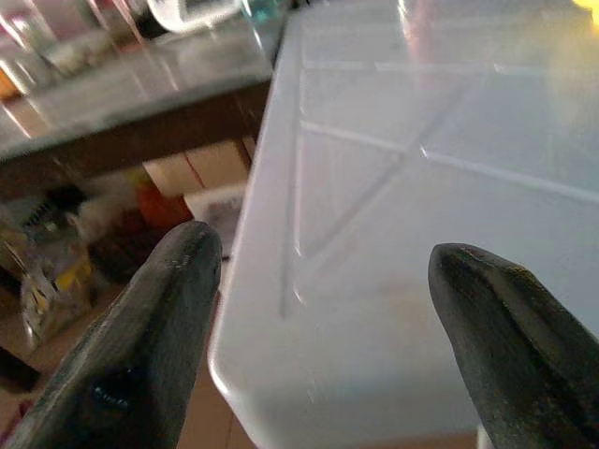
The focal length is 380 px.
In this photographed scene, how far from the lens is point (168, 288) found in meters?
0.070

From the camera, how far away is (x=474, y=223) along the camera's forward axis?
0.153 metres

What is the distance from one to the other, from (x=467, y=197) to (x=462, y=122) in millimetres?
74

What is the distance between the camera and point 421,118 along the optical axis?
235 mm

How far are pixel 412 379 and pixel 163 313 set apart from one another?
0.078 metres

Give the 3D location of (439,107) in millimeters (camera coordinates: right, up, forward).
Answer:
(87, 73, 242)

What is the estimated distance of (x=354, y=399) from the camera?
0.378ft

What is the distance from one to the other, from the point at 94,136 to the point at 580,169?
23.22 inches

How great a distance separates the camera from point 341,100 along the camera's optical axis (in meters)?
0.295

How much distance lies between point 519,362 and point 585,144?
0.153 meters

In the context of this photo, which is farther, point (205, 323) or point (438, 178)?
point (438, 178)

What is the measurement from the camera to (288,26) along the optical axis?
1.994 ft

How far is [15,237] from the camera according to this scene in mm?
1197

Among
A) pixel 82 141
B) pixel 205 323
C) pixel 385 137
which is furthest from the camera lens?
pixel 82 141

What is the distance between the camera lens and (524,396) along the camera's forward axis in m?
0.065

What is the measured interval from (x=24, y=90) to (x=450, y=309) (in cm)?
109.3

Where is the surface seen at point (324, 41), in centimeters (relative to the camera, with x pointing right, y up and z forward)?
(2.7, 22.1, 46.5)

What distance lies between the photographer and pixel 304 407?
0.120m

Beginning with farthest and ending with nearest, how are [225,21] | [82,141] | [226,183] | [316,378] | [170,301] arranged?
[226,183], [225,21], [82,141], [316,378], [170,301]

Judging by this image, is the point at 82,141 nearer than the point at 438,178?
No

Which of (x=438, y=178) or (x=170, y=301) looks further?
(x=438, y=178)

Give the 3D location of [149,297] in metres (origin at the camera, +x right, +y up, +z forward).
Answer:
(-0.027, -0.014, 0.067)

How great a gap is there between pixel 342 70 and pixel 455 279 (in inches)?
12.05
